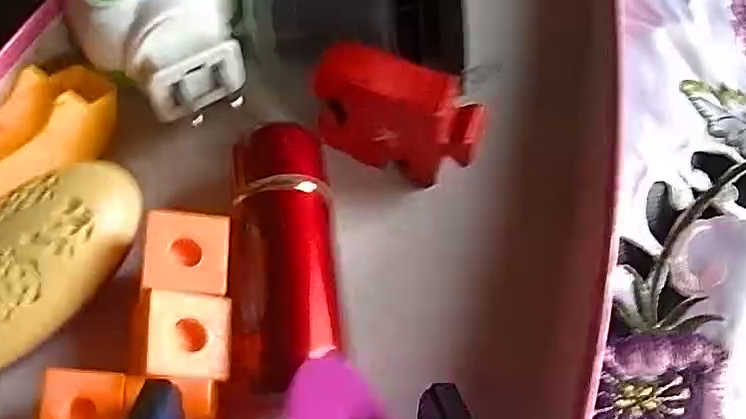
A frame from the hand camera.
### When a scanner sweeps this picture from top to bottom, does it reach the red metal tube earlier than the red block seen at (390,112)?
no

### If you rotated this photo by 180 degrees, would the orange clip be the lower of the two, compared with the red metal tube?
yes

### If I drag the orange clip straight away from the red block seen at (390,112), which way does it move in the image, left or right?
left

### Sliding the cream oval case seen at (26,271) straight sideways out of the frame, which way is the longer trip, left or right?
right

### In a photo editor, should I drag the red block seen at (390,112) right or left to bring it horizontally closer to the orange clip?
left

